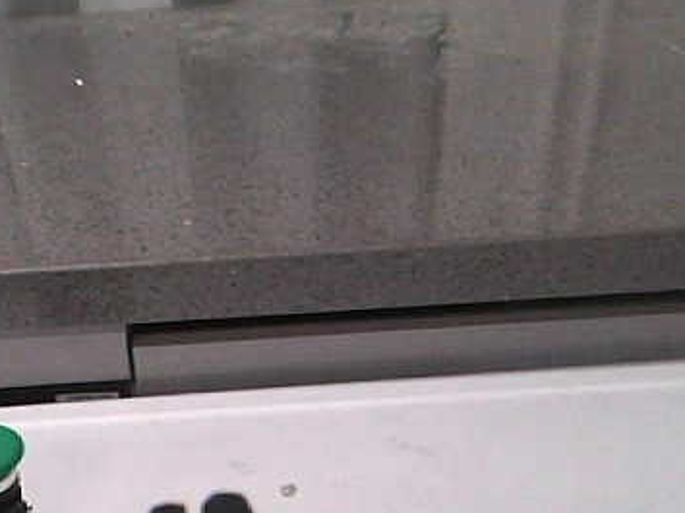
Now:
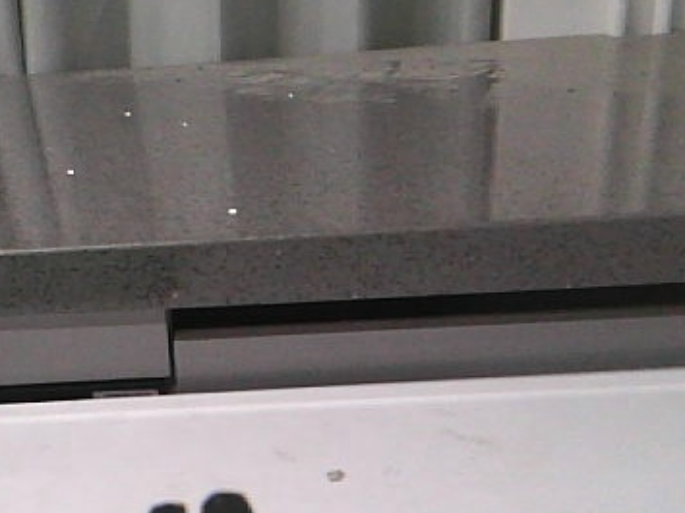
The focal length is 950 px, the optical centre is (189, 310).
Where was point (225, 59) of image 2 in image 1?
[176, 3]
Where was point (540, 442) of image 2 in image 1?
[477, 451]
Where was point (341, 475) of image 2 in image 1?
[293, 489]
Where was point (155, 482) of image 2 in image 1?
[119, 498]
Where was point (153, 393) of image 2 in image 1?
[115, 396]
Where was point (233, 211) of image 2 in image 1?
[188, 223]
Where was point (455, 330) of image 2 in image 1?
[401, 335]
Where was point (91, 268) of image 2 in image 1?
[52, 287]
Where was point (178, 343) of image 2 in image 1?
[137, 349]
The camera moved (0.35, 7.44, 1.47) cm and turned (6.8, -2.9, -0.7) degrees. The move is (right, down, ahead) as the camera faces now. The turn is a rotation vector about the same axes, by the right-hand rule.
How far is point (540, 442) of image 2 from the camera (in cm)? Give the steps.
Match in image 1: (477, 451)
Lens distortion: small
Corrected for the turn = (477, 451) rotated by (-6.8, 2.9, 0.7) degrees = (536, 576)
Shift in y = 576 - 442 = 134 px
Pixels from centre = 576 - 310 = 266 px
Depth = (focal length * move down - pixels from centre * move ahead) / shift = (950 * 7.44 - 266 * 1.47) / 134 = (7068 - 391.02) / 134 = 6676.98 / 134 = 49.8 cm
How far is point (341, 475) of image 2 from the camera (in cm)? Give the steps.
Match in image 1: (293, 489)
Lens distortion: small
Corrected for the turn = (293, 489) rotated by (-6.8, 2.9, 0.7) degrees = (343, 612)
Shift in y = 612 - 475 = 137 px
Pixels from centre = 612 - 310 = 302 px
Depth = (focal length * move down - pixels from centre * move ahead) / shift = (950 * 7.44 - 302 * 1.47) / 137 = (7068 - 443.94) / 137 = 6624.06 / 137 = 48.4 cm
